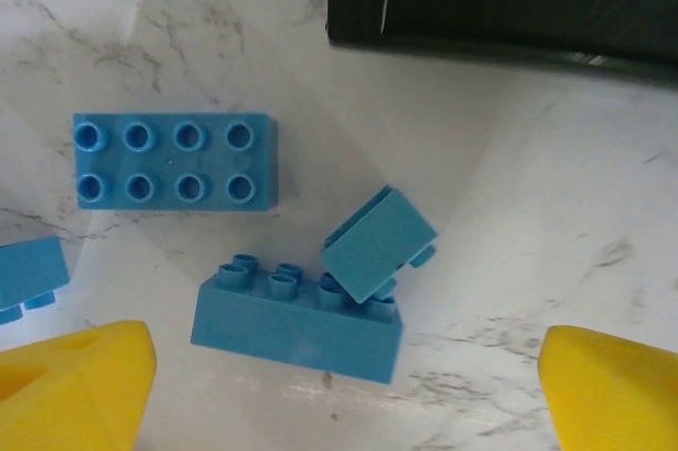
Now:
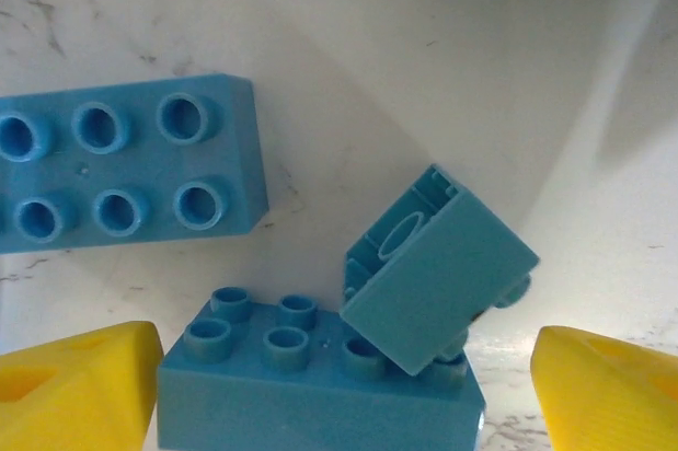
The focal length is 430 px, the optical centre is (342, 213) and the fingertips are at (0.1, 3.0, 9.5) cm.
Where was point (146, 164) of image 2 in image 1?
[210, 161]
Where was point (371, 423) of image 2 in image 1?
[332, 334]
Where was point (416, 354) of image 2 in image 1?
[362, 289]
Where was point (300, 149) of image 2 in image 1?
[304, 167]
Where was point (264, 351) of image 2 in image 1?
[266, 288]
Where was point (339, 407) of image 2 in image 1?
[312, 322]
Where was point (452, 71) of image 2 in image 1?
[402, 128]
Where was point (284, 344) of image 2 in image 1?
[281, 280]
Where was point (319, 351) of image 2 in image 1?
[302, 294]
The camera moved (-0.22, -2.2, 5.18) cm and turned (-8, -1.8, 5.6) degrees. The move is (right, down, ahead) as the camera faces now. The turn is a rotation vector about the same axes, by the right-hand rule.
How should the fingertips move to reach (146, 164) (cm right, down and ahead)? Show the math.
Same point in image 1: (210, 161)
Lens distortion: small
Without the rotation = (210, 161) rotated by (8, 1.8, -5.6) degrees = (214, 112)
Parallax in x = 214 - 146 = 68 px
Pixels from centre = 214 - 342 = -128 px
Depth = (focal length · move right - pixels from centre · move ahead) / parallax = (430 · (-0.22) - (-128) · 5.18) / 68 = (-94.6 - (-663.04)) / 68 = 568.44 / 68 = 8.4 cm
Right of the camera = (x - centre x) · depth / focal length = (146 - 342) · 8.4 / 430 = -3.8 cm
Down from the camera = (y - centre y) · depth / focal length = (164 - 213) · 8.4 / 430 = -1.0 cm
Offset = (right, down, depth) - fingertips = (-3.8, -1.0, 8.4) - (0.1, 3.0, 9.5) = (-3.9, -4.0, -1.1) cm
Would closing now pinch that exact spot? no
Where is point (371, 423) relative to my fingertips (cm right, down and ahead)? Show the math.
Same point in image 1: (332, 334)
Lens distortion: small
Without the rotation = (332, 334) rotated by (8, 1.8, -5.6) degrees = (354, 271)
Parallax in y = 271 - 423 = -152 px
Pixels from centre = 271 - 213 = 58 px
Depth = (focal length · move down - pixels from centre · move ahead) / parallax = (430 · (-2.2) - 58 · 5.18) / (-152) = (-946 - 300.44) / (-152) = -1246.44 / (-152) = 8.2 cm
Right of the camera = (x - centre x) · depth / focal length = (371 - 342) · 8.2 / 430 = 0.6 cm
Down from the camera = (y - centre y) · depth / focal length = (423 - 213) · 8.2 / 430 = 4.0 cm
Offset = (right, down, depth) - fingertips = (0.6, 4.0, 8.2) - (0.1, 3.0, 9.5) = (0.5, 1.0, -1.3) cm
Would closing now pinch that exact spot? yes
